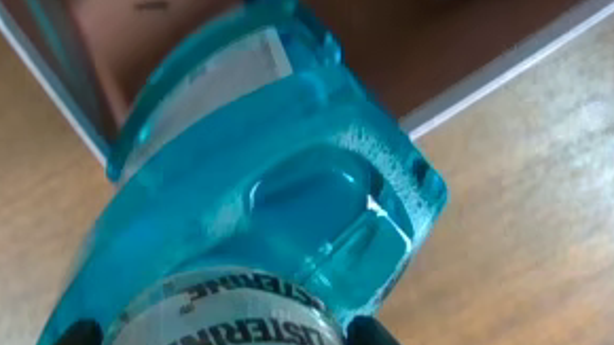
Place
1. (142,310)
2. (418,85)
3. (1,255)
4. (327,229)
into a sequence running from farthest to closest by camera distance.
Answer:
(1,255) → (418,85) → (327,229) → (142,310)

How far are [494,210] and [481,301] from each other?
0.164 feet

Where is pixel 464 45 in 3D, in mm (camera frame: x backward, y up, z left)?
(-255, 47, -57)

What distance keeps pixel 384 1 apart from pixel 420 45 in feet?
0.089

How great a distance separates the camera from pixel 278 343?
0.082 m

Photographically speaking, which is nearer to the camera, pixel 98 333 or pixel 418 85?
pixel 98 333

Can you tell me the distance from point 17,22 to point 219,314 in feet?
0.478

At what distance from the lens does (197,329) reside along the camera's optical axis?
0.270 feet

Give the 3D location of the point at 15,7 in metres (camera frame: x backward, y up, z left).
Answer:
(-0.202, 0.051, 0.090)

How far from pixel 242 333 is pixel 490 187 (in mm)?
275

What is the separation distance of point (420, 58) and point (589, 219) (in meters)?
0.145

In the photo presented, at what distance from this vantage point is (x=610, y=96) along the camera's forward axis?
13.12 inches

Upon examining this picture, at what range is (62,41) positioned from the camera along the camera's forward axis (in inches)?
9.62

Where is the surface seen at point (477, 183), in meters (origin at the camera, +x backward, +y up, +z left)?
(-0.338, -0.004, -0.080)

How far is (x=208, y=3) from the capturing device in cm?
28.1

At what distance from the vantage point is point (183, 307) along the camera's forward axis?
8.6cm

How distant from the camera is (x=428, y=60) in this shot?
0.264 m

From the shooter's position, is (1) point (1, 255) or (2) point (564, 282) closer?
(1) point (1, 255)

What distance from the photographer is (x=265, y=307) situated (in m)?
0.087

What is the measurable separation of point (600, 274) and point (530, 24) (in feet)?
0.597

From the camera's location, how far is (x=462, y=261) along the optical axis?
0.353 metres

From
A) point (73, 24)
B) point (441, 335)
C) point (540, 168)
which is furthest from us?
point (441, 335)
